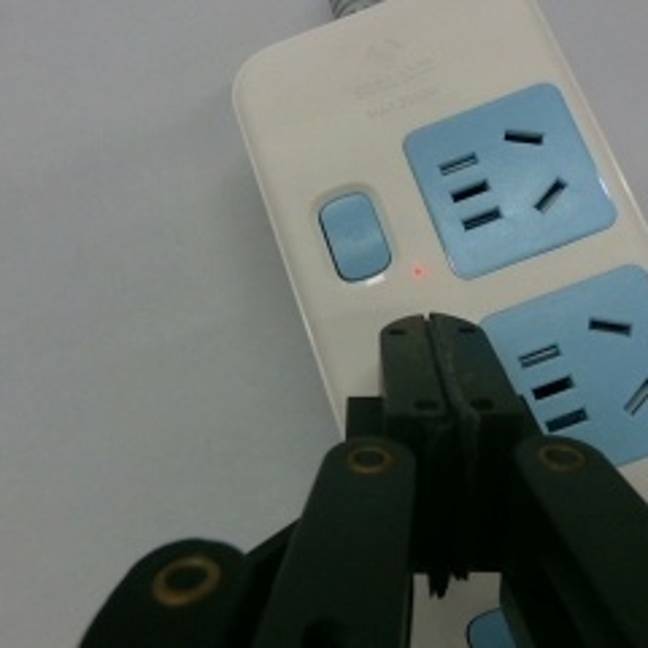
- Measure the width of the blue switch from the image. In mm, please. Digits only.
= 12
- Please, the length of the blue switch in mm? Digits only.
= 19
- how far between the small red light near x=417, y=274 and the blue switch near x=355, y=236
In mm, please. Digits only.
= 15
